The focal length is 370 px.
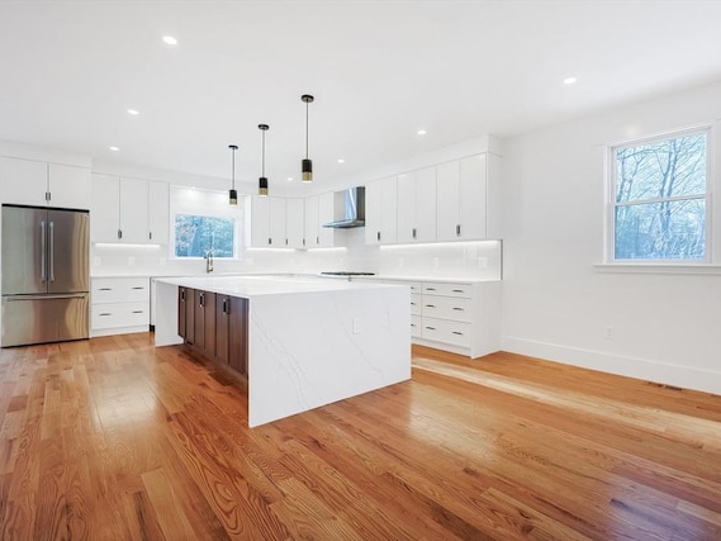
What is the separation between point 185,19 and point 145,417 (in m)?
2.66

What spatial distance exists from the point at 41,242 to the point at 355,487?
17.8ft

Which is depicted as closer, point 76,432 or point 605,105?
point 76,432

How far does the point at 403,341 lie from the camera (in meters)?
3.42

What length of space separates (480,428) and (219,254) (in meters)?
5.86

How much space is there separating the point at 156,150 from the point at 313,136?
228 cm

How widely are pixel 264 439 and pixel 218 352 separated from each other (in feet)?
4.17

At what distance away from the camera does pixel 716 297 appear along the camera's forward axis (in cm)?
316

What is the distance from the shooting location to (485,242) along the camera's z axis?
482cm

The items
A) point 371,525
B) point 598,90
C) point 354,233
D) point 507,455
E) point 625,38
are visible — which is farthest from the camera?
point 354,233

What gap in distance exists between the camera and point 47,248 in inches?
194

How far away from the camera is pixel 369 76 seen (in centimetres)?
305

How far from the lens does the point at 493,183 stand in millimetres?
4524

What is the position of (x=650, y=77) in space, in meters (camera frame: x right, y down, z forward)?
(2.42, -1.60, 3.09)

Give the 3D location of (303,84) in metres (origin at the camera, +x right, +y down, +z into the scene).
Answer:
(-0.49, -1.59, 3.16)

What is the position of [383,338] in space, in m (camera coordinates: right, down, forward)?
(0.20, 0.60, 3.23)

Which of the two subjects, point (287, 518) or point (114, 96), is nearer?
point (287, 518)

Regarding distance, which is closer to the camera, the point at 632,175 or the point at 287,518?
the point at 287,518

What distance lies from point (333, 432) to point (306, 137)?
341cm

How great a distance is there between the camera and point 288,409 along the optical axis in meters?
2.63

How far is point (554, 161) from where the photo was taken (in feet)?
13.8

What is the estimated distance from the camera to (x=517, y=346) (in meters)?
4.50

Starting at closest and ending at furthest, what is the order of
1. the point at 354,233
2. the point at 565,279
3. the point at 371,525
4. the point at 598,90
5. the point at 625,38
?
the point at 371,525, the point at 625,38, the point at 598,90, the point at 565,279, the point at 354,233
